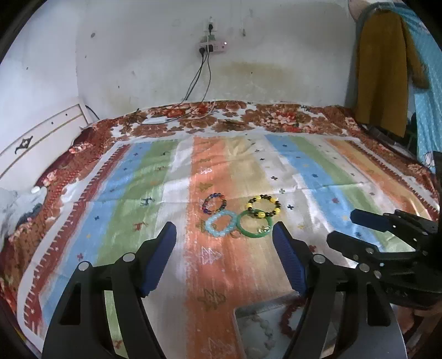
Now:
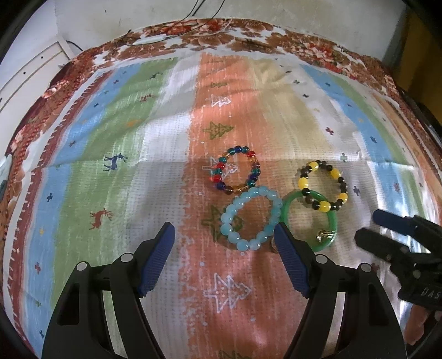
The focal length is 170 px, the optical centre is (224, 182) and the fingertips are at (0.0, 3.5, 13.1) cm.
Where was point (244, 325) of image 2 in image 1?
[218, 273]
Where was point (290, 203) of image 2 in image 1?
[242, 216]
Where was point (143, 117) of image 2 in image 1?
[161, 179]
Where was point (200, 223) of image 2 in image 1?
[195, 225]
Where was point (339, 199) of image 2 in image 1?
[273, 211]
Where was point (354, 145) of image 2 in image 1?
[292, 182]
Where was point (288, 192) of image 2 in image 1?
[241, 212]
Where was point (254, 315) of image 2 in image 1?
[224, 267]
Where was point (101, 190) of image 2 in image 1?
[139, 214]
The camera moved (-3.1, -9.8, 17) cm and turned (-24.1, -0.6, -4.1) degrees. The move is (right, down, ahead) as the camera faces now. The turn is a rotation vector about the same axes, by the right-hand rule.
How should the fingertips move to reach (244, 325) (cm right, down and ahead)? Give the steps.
In image 1: (218, 273)
Lens distortion: too large to triangulate
Depth by eye: about 11.2 cm
Right of the camera: about 1.9 cm
Down from the camera: about 12.9 cm
From the fingertips = (right, down, depth) - fingertips = (1.9, 12.9, 11.2) - (0.0, 3.5, 13.1) = (1.9, 9.4, -1.9) cm
Between the fingers? no
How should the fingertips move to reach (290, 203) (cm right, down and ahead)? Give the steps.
In image 1: (242, 216)
Lens distortion: small
Without the rotation = (242, 216) rotated by (24.1, 0.6, 4.1) degrees = (244, 145)
Parallax in y = 145 - 203 = -58 px
Pixels from centre = 145 - 182 = -37 px
Depth = (focal length * move down - pixels from centre * move ahead) / parallax = (170 * (-9.8) - (-37) * 17) / (-58) = (-1666 - (-629)) / (-58) = -1037 / (-58) = 17.9 cm
Right of the camera: about 7.5 cm
Down from the camera: about 2.4 cm
From the fingertips = (right, down, depth) - fingertips = (7.5, 2.4, 17.9) - (0.0, 3.5, 13.1) = (7.5, -1.1, 4.8) cm
Between the fingers? no
